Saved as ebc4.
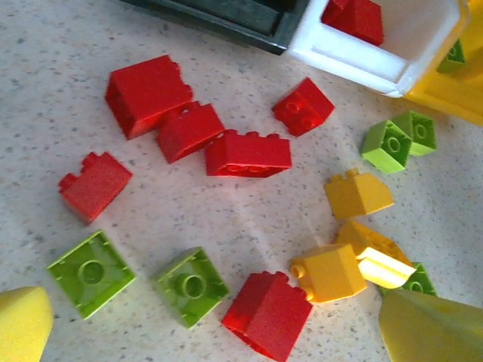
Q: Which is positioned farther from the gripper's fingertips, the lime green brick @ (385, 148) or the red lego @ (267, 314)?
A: lime green brick
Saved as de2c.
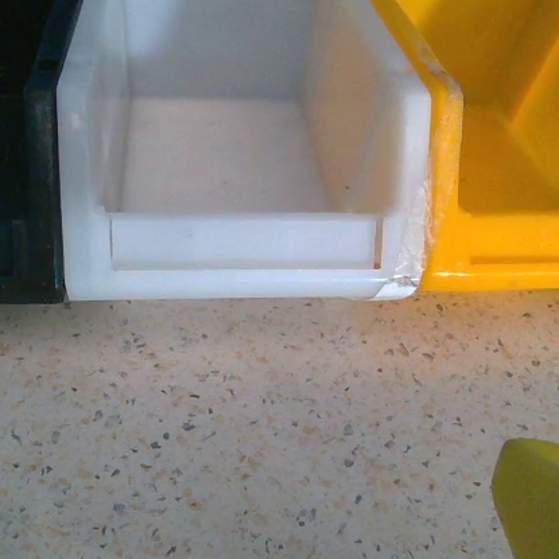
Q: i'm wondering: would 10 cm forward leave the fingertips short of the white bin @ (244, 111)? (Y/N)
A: Y
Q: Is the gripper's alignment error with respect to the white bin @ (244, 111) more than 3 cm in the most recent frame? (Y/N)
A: N
